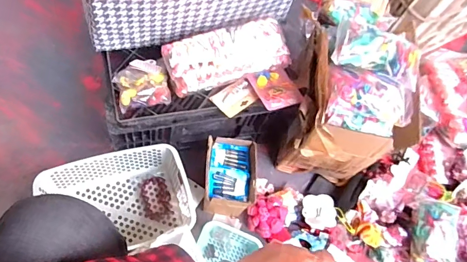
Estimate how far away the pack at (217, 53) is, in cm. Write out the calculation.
Endpoints: (167, 73), (284, 38)
True size: about 23.2 cm
Apparent size = sqrt((284 - 167)^2 + (73 - 38)^2) = 122 px
Focal length: about 390 px
Distance from the camera = focal length * true size / apparent size = 390 * 23.2 / 122 = 74.2 cm
